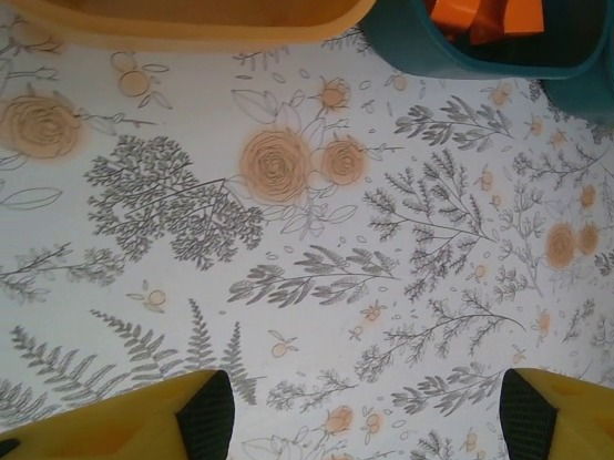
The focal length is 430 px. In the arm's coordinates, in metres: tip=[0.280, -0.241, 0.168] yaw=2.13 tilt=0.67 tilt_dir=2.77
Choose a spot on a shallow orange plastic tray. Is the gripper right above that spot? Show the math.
Shallow orange plastic tray: at (169, 8)
Where the gripper would land: (207, 282)
Error right in the image ≈ -0.014 m
Error up in the image ≈ 0.133 m
Image right, in the arm's axes = (cos(yaw), sin(yaw)) = (cos(2.13), sin(2.13)) = (-0.531, 0.848)
Image up, in the arm's axes = (-sin(yaw), cos(yaw)) = (-0.848, -0.531)
Move = error right × image right + error up × image up = -0.014 × (-0.531, 0.848) + 0.133 × (-0.848, -0.531) = (-0.105, -0.082) m
New position = tip + move = (0.280, -0.241) + (-0.105, -0.082) = (0.175, -0.323) m
Distance to move = √((-0.105)² + (-0.082)²) = 0.133 m
Lined up (within 0.02 m)? 0.133 ≥ 0.02, so no
